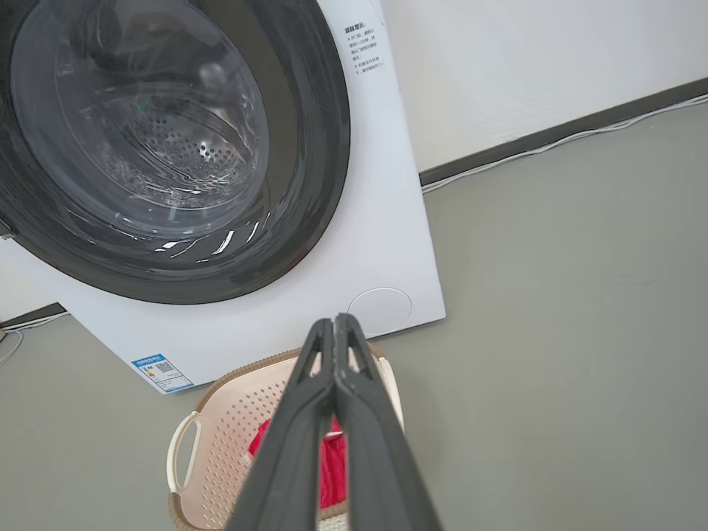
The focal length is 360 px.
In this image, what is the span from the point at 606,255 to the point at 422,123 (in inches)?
19.19

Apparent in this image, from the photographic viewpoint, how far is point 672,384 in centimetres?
46.7

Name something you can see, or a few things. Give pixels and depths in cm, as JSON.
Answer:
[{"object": "basket", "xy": [226, 420], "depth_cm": 55.0}]

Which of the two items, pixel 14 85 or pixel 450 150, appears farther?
pixel 450 150

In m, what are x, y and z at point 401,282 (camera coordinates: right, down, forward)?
(0.077, 0.029, 0.607)

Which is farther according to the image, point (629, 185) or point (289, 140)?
point (629, 185)

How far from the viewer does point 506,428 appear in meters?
0.50

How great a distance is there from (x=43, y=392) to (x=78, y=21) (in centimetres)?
97.1

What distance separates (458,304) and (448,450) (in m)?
0.24

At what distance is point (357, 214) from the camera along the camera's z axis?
51.6cm

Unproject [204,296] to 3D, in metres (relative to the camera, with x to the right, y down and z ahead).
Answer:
(-0.226, 0.047, 0.546)

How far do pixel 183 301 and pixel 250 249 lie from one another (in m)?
0.14

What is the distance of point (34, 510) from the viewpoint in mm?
658

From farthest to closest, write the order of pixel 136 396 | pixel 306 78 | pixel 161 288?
1. pixel 136 396
2. pixel 161 288
3. pixel 306 78

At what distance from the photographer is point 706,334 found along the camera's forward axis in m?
0.49

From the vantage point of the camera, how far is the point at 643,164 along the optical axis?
74.0 cm

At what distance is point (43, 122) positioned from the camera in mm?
422

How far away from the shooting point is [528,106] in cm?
89.9
